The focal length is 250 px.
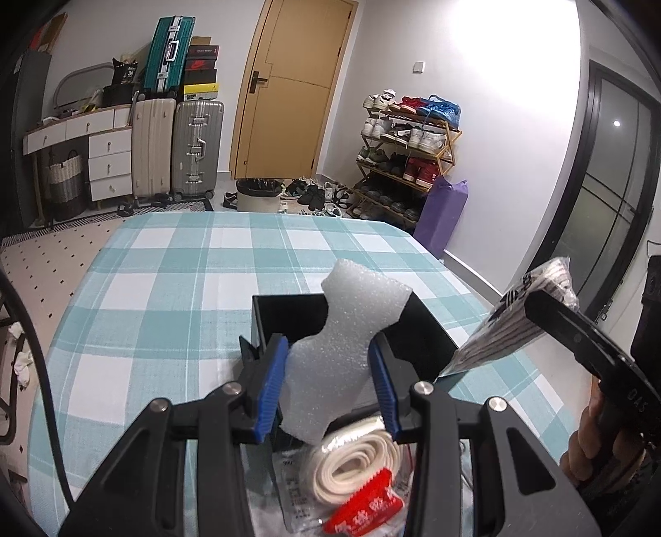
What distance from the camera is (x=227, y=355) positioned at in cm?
23.7

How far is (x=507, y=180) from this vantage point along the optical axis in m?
1.103

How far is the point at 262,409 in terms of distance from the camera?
7.2 centimetres

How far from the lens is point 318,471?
12.7 cm

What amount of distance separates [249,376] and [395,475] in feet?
0.488

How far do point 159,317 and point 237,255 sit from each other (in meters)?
0.172

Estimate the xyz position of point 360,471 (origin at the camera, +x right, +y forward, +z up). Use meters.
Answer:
(0.023, 0.144, -0.144)

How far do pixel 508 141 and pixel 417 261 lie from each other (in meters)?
1.218

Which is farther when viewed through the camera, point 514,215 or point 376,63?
point 376,63

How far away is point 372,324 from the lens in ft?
0.352

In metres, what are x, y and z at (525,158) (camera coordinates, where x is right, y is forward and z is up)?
(1.084, 0.972, 0.638)

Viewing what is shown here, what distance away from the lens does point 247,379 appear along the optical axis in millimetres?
84

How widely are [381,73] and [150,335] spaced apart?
2.403 metres

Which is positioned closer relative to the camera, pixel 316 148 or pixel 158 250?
pixel 158 250

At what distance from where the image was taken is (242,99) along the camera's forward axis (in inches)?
68.85

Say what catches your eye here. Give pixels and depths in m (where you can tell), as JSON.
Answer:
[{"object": "red packet", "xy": [364, 508]}, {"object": "teal checked tablecloth", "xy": [165, 289], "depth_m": 0.286}, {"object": "white rolled band", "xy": [351, 463]}, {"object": "open black box", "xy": [417, 331], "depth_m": 0.263}]

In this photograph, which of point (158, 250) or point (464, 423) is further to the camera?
point (158, 250)

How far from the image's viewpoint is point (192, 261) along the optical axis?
1.146ft
